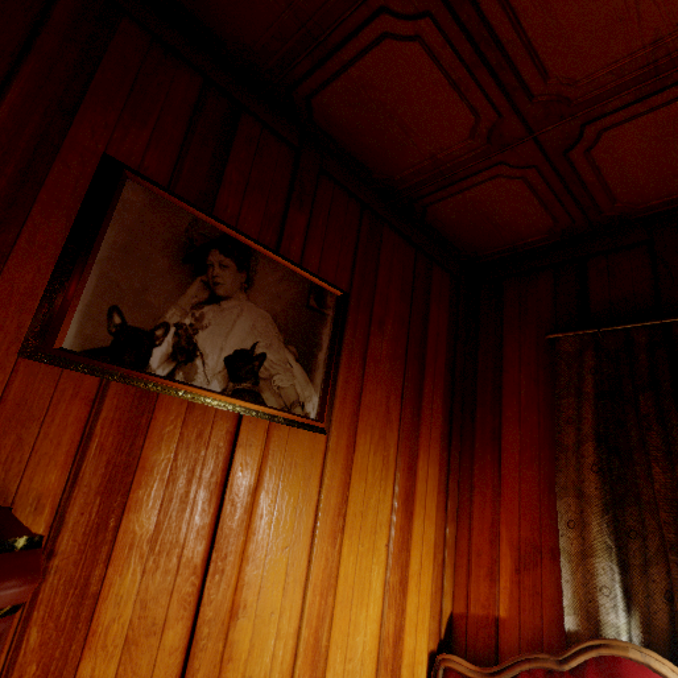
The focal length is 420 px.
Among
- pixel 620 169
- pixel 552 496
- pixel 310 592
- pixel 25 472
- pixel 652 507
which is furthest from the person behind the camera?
pixel 552 496

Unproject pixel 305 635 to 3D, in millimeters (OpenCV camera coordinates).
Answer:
(-120, 1065, 1533)

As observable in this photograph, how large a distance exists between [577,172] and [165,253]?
1.77 meters

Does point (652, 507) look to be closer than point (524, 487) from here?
Yes

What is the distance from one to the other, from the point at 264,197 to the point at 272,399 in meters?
0.80

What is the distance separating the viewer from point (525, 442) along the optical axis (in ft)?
7.12

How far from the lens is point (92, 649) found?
42.8 inches

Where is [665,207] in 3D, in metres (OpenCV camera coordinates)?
(1.56, -0.63, 1.99)

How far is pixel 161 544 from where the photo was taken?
1236 mm

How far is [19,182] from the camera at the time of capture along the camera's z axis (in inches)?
43.7

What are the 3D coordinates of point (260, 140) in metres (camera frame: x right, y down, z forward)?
(-0.32, -0.80, 1.70)

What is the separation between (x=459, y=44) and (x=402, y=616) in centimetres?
230

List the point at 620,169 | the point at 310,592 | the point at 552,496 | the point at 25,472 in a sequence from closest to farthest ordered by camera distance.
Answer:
the point at 25,472 < the point at 310,592 < the point at 620,169 < the point at 552,496

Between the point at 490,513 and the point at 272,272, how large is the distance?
1.65m

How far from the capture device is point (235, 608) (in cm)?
136

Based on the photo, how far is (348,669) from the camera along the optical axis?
1.65 metres

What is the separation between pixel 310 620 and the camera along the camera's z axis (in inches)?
61.3

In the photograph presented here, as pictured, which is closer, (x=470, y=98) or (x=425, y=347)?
(x=470, y=98)

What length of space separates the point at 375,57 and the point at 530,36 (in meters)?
0.52

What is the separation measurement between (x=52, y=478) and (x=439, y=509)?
69.6 inches

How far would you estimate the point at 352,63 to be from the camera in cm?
155

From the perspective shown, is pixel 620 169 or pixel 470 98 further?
pixel 620 169

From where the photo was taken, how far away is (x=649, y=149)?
170 cm
